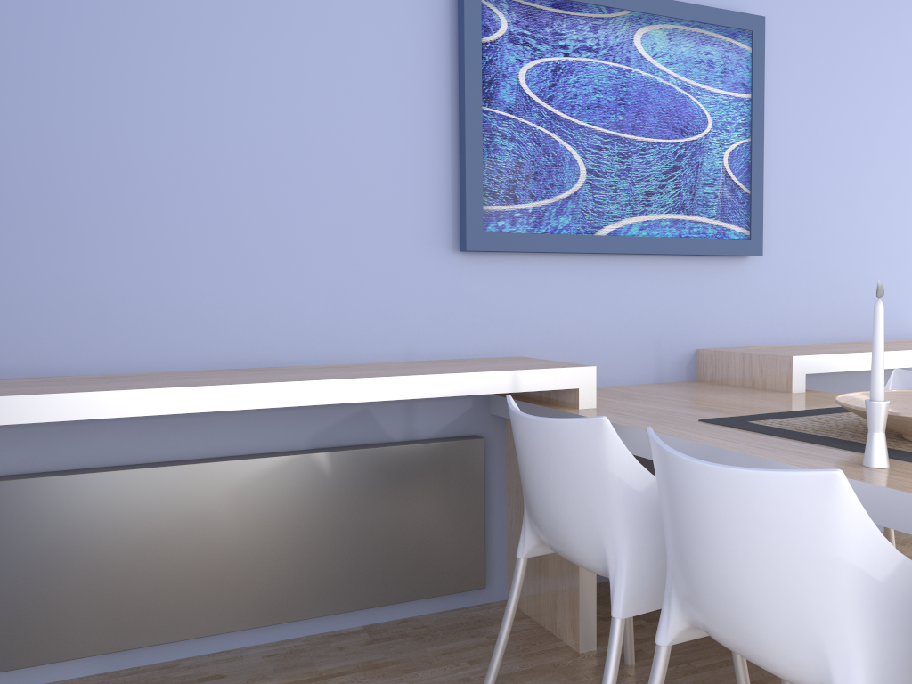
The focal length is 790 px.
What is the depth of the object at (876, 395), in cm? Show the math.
Edge pixels: (879, 280), (877, 468)
Actual span ~ 34.7 cm
Apparent span = sqrt((879 - 877)**2 + (468 - 280)**2) = 188 px
Distance from the camera = focal length * actual span / apparent span = 790 * 34.7 / 188 = 145.8 cm
